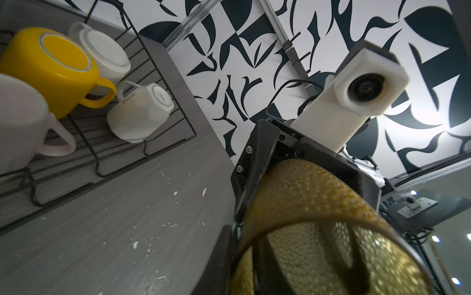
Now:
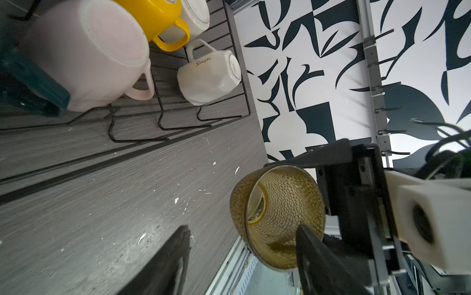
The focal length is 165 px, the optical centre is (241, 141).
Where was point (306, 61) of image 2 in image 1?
[244, 74]
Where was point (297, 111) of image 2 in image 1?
[251, 119]
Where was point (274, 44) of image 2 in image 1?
[212, 67]
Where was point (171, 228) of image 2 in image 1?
[135, 277]
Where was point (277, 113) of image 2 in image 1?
[234, 126]
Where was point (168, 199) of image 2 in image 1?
[125, 247]
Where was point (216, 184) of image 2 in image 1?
[183, 213]
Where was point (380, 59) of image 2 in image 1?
[299, 56]
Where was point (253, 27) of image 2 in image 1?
[189, 57]
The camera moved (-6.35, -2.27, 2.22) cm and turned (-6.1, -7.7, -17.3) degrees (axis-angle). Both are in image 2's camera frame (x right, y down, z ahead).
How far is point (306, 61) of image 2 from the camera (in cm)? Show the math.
Same point in image 1: (244, 74)
Lens distortion: small, but non-square pixels can throw off triangulation
Estimated depth ≈ 67.4 cm
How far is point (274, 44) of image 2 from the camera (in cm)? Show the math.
Same point in image 1: (212, 67)
Lens distortion: small, but non-square pixels can throw off triangulation
Estimated depth ≈ 71.1 cm
